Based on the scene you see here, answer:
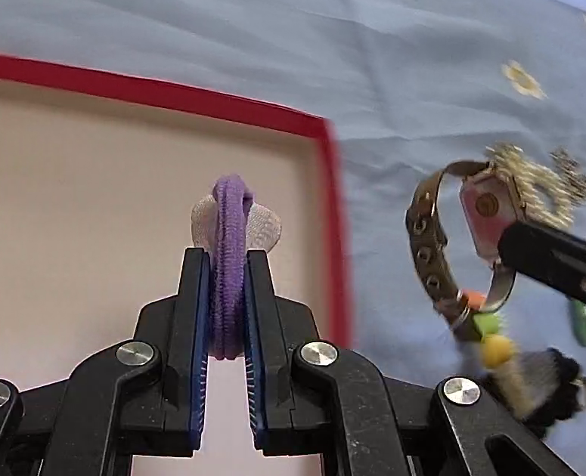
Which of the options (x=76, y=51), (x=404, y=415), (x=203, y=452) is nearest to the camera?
(x=404, y=415)

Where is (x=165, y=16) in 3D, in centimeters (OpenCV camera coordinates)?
(-7.7, -13.5, 25.4)

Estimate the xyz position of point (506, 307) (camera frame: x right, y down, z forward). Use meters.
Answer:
(0.134, 0.048, 0.271)

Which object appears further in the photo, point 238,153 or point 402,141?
point 402,141

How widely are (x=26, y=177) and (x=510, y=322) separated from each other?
0.283 meters

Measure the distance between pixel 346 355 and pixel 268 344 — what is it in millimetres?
15

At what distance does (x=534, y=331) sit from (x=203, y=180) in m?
0.228

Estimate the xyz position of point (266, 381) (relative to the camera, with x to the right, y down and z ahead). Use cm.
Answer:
(-0.4, 2.6, 8.2)

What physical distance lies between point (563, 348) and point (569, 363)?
0.093 feet

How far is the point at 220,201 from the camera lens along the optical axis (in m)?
0.134

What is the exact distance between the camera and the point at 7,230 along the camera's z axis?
7.09 inches

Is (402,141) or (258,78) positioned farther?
(402,141)

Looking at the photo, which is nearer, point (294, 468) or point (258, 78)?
point (294, 468)

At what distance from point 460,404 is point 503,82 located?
365mm

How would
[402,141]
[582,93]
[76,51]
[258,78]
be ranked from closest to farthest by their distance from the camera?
[76,51] → [258,78] → [402,141] → [582,93]

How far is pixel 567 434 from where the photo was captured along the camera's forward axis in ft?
0.825

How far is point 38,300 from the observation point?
176mm

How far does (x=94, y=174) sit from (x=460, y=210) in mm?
216

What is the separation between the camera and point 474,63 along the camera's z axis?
35.4 centimetres

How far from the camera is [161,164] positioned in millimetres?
221

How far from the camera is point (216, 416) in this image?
7.36 inches

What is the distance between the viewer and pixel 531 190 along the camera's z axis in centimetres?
31.7

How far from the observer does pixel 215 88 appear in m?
0.249
